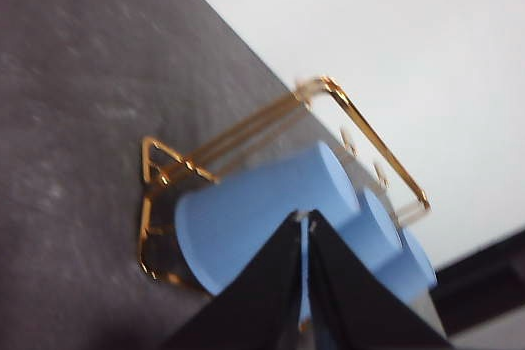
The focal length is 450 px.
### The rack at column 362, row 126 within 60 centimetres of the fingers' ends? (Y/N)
Y

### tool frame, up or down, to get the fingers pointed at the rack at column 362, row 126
down

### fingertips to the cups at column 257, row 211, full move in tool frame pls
3.2 centimetres to the left, 9.2 centimetres down and 15.3 centimetres forward

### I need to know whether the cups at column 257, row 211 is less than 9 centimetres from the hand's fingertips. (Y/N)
N

